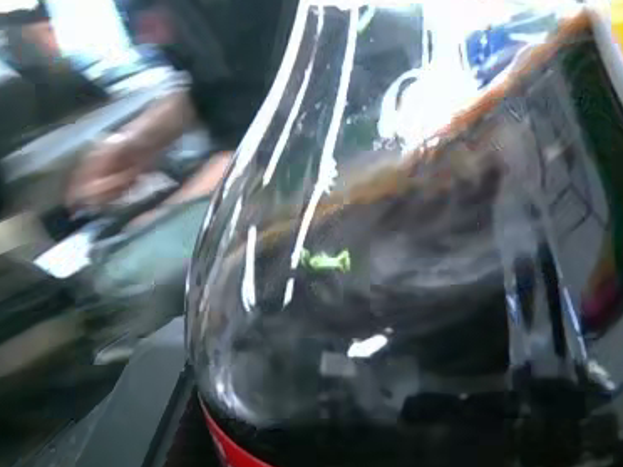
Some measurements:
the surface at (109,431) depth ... 0.065 m
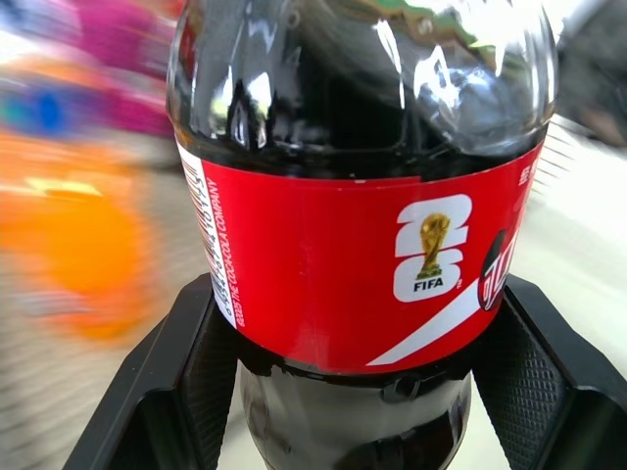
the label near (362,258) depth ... 0.052 m
